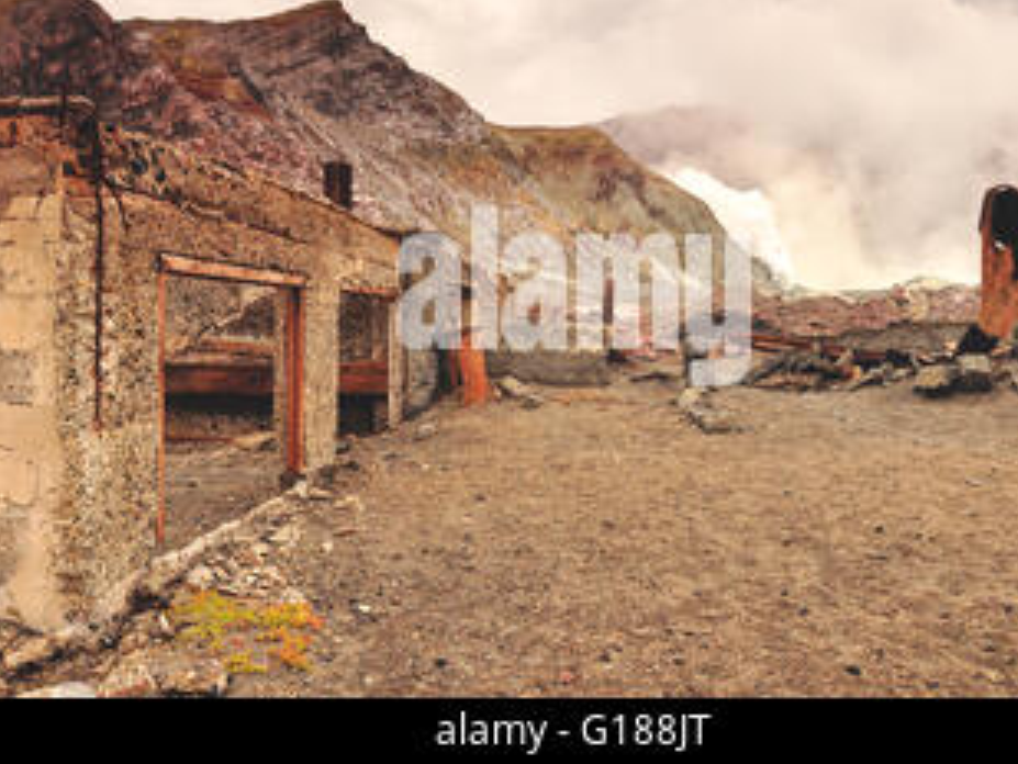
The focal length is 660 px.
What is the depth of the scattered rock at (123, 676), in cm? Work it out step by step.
Edges: (96, 687), (157, 687)
Real size: about 26.8 cm
Size in the image = 157 - 96 = 61 px
Depth = focal length * real size / size in the image = 660 * 26.8 / 61 = 290.0 cm
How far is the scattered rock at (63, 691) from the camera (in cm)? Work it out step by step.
Edges: (18, 695), (98, 695)
Real size: about 34.6 cm
Size in the image = 98 - 18 = 80 px
Depth = focal length * real size / size in the image = 660 * 34.6 / 80 = 285.4 cm
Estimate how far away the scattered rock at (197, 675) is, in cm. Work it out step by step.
Edges: (153, 678), (232, 677)
Real size: about 35.4 cm
Size in the image = sqrt((232 - 153)^2 + (678 - 677)^2) = 79 px
Depth = focal length * real size / size in the image = 660 * 35.4 / 79 = 295.7 cm
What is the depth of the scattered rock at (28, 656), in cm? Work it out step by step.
Edges: (4, 668), (59, 644)
Real size: about 28.4 cm
Size in the image = sqrt((59 - 4)^2 + (668 - 644)^2) = 60 px
Depth = focal length * real size / size in the image = 660 * 28.4 / 60 = 312.4 cm
